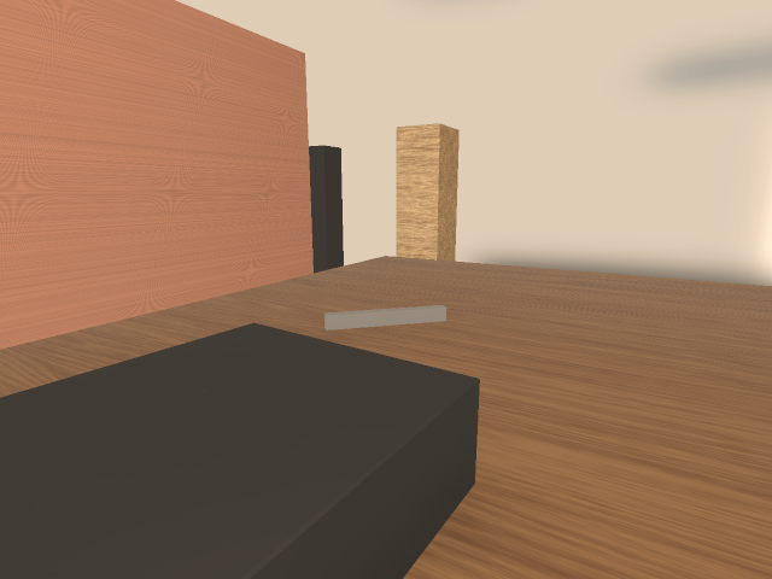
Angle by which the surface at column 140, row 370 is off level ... 0°
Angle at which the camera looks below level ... 12°
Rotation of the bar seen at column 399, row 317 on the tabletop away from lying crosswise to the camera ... 14°
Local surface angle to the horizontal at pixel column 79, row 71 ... 90°
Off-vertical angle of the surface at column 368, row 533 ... 0°
